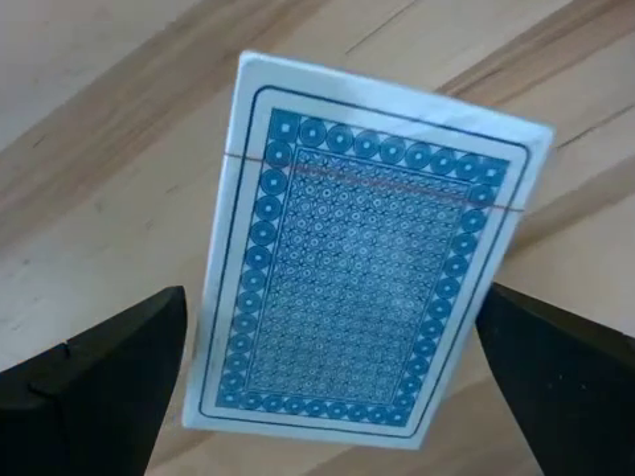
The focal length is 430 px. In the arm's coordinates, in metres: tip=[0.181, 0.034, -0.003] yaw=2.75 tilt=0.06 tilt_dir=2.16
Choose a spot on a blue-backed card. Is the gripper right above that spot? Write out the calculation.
Blue-backed card: pixel (363, 251)
Going straight down, the gripper lands at: (343, 310)
Error right in the picture: about 0.002 m
Error up in the picture: about 0.020 m
Picture right, in the arm's axes = (cos(yaw), sin(yaw)) = (cos(2.75), sin(2.75)) = (-0.924, 0.382)
Picture up, in the arm's axes = (-sin(yaw), cos(yaw)) = (-0.382, -0.924)
Move = error right * picture right + error up * picture up = 0.002 * (-0.924, 0.382) + 0.020 * (-0.382, -0.924) = (-0.009, -0.018) m
Goal = tip + move = (0.181, 0.034) + (-0.009, -0.018) = (0.172, 0.016) m
Distance to move = sqrt((-0.009)^2 + (-0.018)^2) = 0.02012 m
Lined up (within 0.02 m)? 0.02012 >= 0.02, so no
